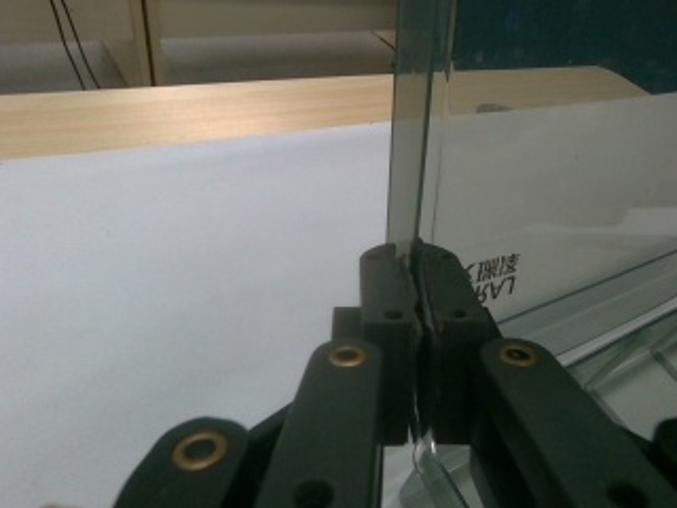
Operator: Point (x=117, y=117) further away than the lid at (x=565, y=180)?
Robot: yes
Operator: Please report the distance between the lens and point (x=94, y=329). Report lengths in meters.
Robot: I'd estimate 0.170 meters.
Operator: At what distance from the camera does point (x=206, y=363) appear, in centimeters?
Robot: It's 16.8 centimeters away.
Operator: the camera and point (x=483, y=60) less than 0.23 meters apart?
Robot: yes
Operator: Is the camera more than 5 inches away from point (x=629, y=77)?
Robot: yes
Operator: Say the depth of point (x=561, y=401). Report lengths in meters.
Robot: Depth: 0.059 meters.
